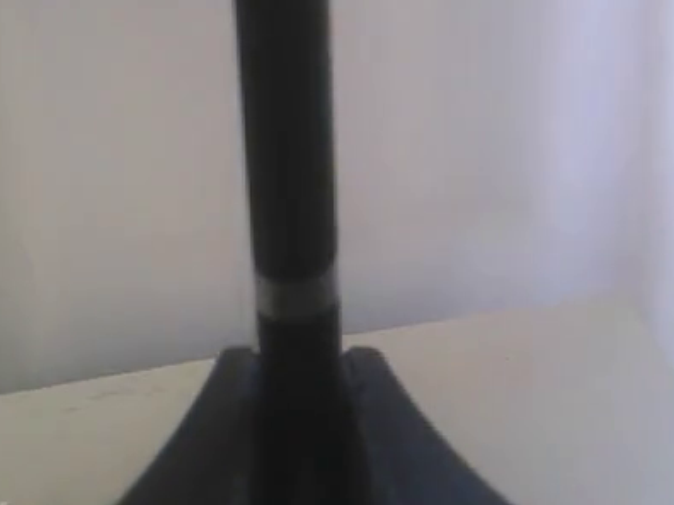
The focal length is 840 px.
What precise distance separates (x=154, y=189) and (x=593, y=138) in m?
0.415

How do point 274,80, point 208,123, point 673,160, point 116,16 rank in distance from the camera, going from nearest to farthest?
1. point 274,80
2. point 116,16
3. point 208,123
4. point 673,160

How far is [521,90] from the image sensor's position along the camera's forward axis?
0.772 m

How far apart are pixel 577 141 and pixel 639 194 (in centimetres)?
8.6

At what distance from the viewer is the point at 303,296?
91 mm

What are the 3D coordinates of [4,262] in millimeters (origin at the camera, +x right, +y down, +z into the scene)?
(-321, 10, 797)

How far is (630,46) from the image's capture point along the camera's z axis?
764 millimetres

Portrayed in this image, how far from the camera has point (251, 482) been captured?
0.095 metres

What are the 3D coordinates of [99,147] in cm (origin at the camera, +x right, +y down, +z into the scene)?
(-21.7, -9.6, 75.2)

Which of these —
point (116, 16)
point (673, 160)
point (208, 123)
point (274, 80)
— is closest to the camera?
point (274, 80)

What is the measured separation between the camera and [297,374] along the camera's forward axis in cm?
9.6

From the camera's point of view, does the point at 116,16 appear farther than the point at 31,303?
No

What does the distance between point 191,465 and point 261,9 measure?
4.7 cm

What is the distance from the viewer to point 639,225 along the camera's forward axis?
845 millimetres

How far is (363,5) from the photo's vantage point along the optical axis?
71.6cm

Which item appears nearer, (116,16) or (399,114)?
(116,16)

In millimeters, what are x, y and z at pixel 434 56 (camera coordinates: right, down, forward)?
(88, -175, 747)

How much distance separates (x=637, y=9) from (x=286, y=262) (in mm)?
746

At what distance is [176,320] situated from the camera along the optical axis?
85.1cm

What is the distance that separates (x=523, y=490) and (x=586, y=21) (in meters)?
0.404

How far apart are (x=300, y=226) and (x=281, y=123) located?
1.1 centimetres

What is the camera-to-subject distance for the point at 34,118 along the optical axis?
28.80 inches
